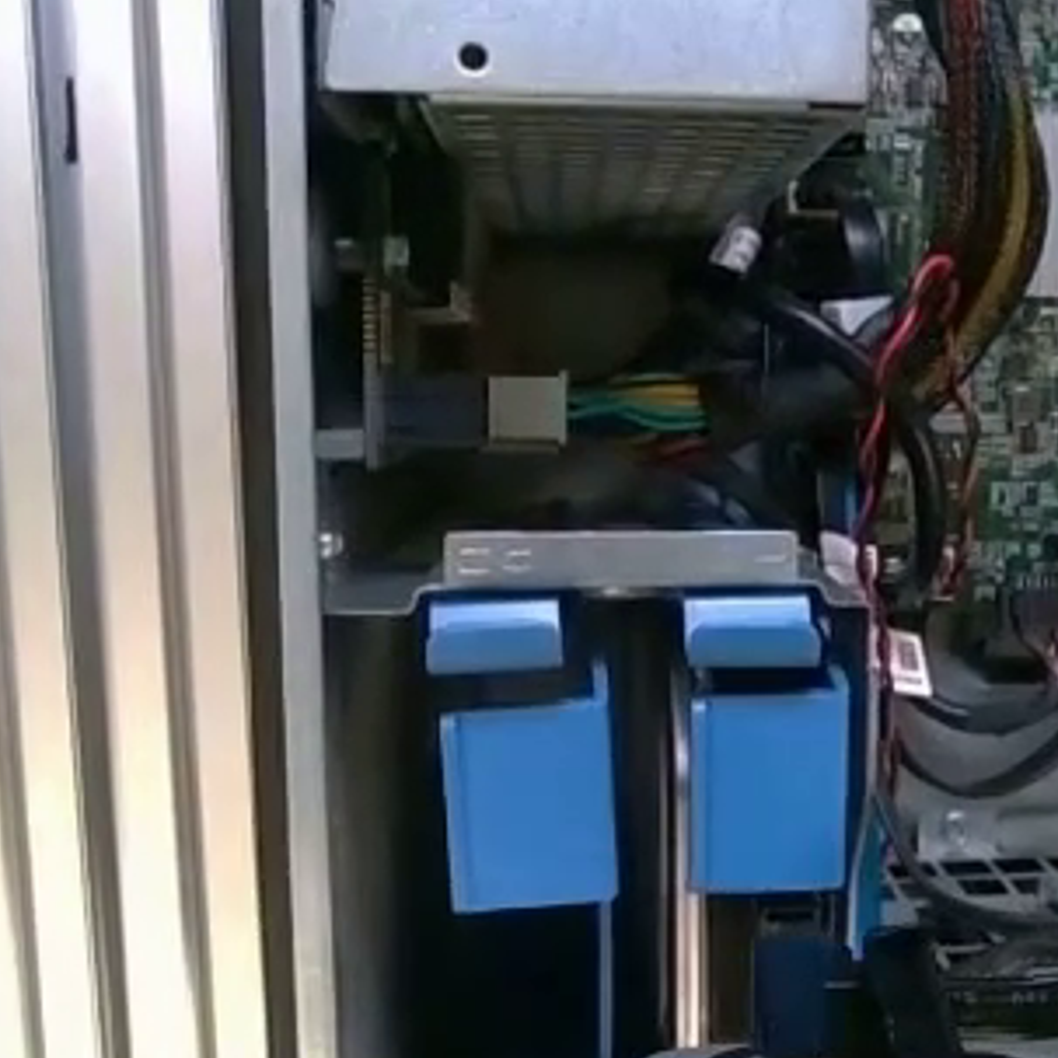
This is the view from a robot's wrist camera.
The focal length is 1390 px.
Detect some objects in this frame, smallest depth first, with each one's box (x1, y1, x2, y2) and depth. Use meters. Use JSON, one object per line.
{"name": "blue plastic drive caddy", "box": [426, 597, 618, 911], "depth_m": 0.172}
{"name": "blue plastic drive caddy", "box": [681, 594, 852, 894], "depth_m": 0.176}
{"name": "black cable", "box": [695, 265, 950, 597], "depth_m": 0.239}
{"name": "multicolored wire bundle", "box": [569, 374, 709, 440], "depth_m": 0.241}
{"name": "red wire", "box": [852, 255, 957, 649], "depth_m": 0.248}
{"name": "black cable", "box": [642, 450, 796, 531], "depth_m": 0.259}

